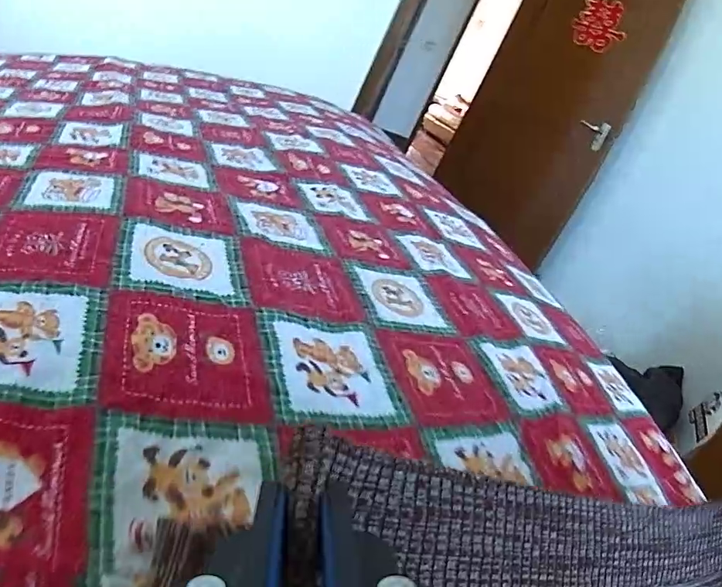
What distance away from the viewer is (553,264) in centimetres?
221.4

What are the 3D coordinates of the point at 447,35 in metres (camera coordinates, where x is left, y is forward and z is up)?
(-0.819, 3.759, 2.328)

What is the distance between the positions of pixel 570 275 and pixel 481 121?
1054mm

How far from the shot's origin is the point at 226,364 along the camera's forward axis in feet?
0.85

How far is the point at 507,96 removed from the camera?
2421 millimetres

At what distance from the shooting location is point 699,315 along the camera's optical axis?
156.7 centimetres

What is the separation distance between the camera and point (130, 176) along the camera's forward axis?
40.2 cm

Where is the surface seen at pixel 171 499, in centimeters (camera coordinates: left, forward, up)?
(8.1, 17.7, -8.7)

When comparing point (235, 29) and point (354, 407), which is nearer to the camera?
point (354, 407)

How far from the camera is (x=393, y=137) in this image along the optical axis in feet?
13.59

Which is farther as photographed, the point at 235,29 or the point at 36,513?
the point at 235,29

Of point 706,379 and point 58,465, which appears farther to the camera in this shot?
point 706,379

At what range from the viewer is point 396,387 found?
1.032ft

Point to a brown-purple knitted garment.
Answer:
[587, 569]

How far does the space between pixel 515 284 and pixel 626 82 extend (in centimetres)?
188.9

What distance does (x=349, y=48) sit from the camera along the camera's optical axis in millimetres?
2002

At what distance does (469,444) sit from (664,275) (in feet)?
6.21

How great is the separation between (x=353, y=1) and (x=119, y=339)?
6.990 feet
